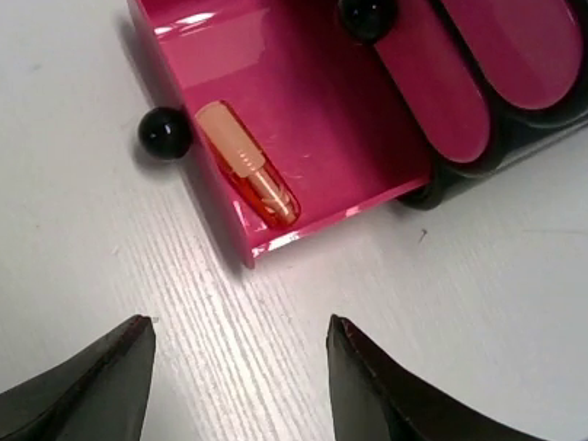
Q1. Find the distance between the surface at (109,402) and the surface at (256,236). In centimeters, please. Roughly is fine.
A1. Approx. 23 cm

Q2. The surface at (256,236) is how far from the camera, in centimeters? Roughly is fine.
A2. Approx. 33 cm

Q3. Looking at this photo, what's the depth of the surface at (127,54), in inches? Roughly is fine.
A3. Approx. 14 in

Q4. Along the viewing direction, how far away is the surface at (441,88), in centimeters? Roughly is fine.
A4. Approx. 28 cm

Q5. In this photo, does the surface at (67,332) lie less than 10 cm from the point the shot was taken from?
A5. No

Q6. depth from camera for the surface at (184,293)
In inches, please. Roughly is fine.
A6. Approx. 13 in

